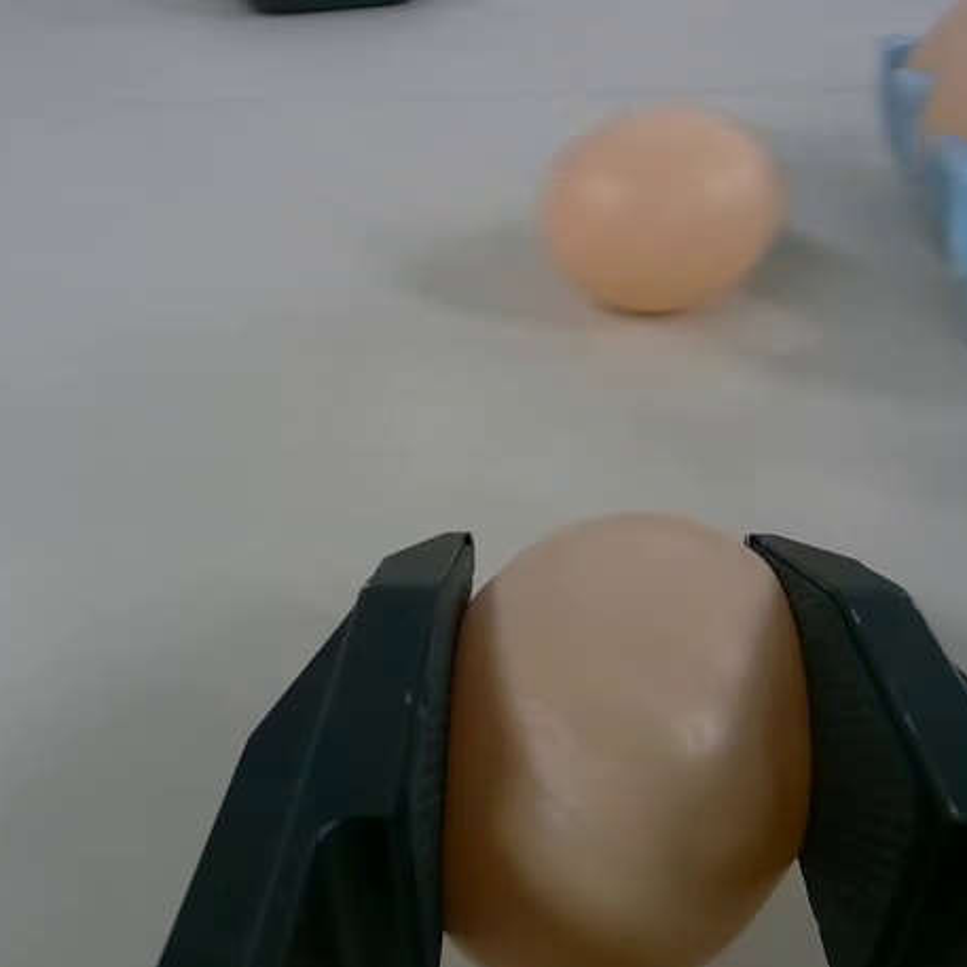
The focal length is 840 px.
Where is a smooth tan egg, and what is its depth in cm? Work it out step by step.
Pixel: (663, 206)
Edges: (557, 263), (769, 157)
Apparent size = √((769 − 557)² + (263 − 157)²) = 237 px
True size ≈ 4.9 cm
Distance = focal length × true size ÷ apparent size = 840 × 4.9 ÷ 237 = 17.4 cm
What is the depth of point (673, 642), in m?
0.077
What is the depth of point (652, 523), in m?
0.092
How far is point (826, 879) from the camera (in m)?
0.074
